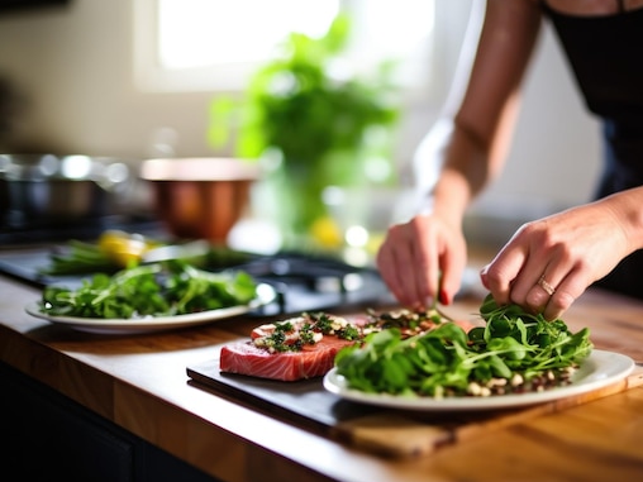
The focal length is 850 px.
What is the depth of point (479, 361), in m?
0.788
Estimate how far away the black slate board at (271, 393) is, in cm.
82.2
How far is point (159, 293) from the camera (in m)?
1.146
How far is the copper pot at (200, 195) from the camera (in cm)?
210.4
